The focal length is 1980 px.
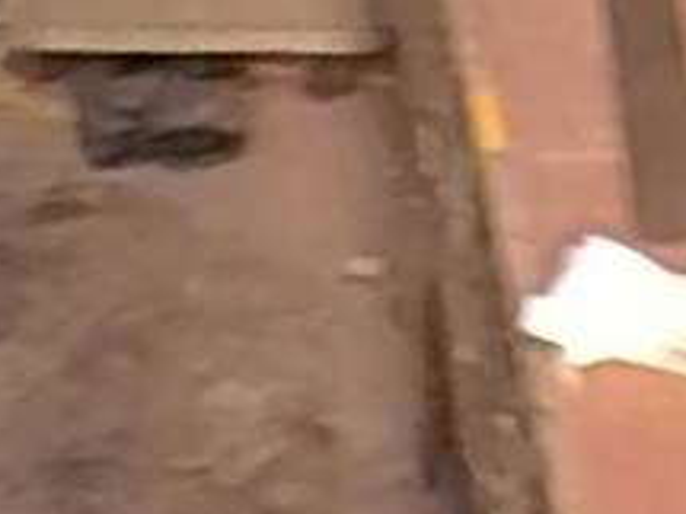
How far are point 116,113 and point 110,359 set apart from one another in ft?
1.38

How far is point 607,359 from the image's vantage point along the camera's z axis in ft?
3.04

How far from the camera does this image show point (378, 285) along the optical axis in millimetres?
2376

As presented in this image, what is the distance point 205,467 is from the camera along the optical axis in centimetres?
214.3

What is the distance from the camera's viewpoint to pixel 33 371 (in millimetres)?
2279

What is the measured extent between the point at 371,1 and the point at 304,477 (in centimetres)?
75.7

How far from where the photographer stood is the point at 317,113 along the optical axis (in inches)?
102.52

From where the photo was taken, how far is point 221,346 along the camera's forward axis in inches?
91.84

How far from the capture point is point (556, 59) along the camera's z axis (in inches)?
47.97

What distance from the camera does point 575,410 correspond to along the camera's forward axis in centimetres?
91.0

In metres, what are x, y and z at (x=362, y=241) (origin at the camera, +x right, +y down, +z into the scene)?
(0.024, -0.020, 2.432)

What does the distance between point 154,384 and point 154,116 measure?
0.46 m

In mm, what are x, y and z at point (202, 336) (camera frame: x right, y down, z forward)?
(-163, 93, 2348)

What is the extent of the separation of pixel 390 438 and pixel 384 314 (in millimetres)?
235

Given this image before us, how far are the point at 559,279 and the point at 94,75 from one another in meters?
1.73

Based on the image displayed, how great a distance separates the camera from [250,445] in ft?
7.14

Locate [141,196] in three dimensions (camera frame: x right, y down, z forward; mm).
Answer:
(-250, -76, 2515)

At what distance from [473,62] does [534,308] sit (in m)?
0.25
